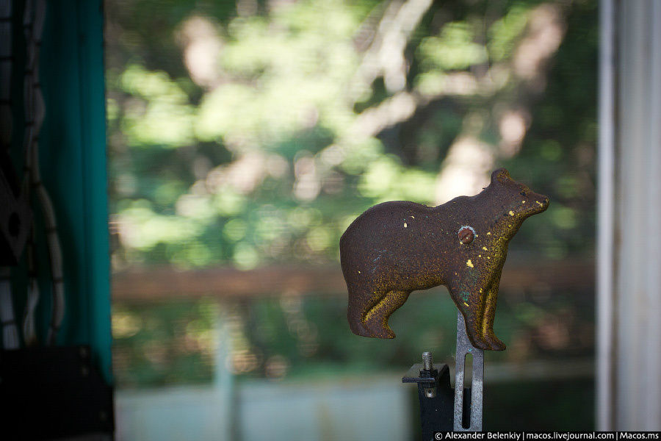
What is the distance between the camera and the horizontal railing seen at (311, 281)?
=> 1.90 m
Work out how far the spot at pixel (631, 11) is from the camera's viewpoint.
=> 1.89 m
How far is it from the horizontal railing seen at (311, 281) over to the spot at pixel (604, 312)?
=> 0.83 m
Can you estimate how far the spot at pixel (183, 61) is from the spot at pixel (251, 161)?
=> 0.31 m
What's the distance from my viewpoint to the spot at pixel (604, 312)?
=> 1.98 m
the depth at the spot at pixel (183, 61)?
=> 1.82 m
